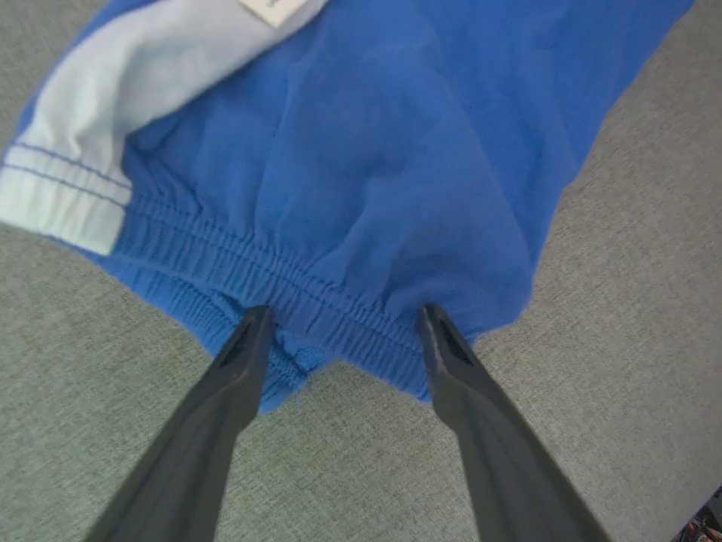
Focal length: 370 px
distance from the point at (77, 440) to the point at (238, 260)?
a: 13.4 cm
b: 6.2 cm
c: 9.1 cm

c

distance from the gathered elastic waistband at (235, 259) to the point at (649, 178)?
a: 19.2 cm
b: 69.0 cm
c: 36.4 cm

a

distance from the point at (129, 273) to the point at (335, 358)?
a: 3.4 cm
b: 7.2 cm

b

